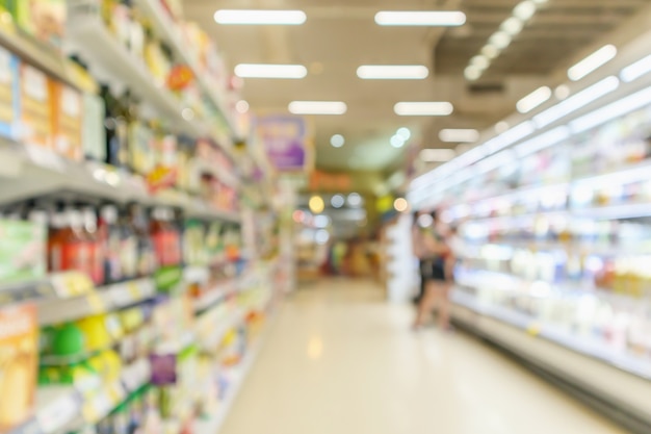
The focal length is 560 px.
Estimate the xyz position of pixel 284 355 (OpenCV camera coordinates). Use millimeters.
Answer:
(-385, 1298, 5273)

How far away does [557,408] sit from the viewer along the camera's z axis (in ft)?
11.4

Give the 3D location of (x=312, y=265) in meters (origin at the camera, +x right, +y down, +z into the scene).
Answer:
(-0.36, 1.34, 15.44)

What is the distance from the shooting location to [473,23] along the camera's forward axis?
9.85 meters

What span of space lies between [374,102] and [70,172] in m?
10.8

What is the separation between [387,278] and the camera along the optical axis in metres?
10.4

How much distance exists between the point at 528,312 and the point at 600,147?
1.64 m

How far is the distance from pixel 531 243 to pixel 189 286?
3.19 meters

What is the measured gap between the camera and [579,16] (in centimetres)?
936

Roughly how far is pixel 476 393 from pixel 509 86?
399 inches

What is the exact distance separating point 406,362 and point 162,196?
3350mm

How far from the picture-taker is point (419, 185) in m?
9.80

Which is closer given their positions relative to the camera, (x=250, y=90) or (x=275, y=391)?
(x=275, y=391)

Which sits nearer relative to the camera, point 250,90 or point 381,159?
point 250,90

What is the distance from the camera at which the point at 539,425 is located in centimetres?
316

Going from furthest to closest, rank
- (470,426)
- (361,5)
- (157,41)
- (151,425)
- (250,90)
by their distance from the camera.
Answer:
(250,90), (361,5), (470,426), (157,41), (151,425)

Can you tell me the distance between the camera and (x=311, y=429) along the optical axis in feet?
10.3

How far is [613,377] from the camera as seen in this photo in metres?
3.17

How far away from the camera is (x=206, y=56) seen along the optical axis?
3557 millimetres

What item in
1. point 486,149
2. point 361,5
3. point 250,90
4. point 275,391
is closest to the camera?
point 275,391

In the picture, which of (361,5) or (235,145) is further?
(361,5)

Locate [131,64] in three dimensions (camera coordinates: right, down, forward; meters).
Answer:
(-0.66, -0.52, 1.90)

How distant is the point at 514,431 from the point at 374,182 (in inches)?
724
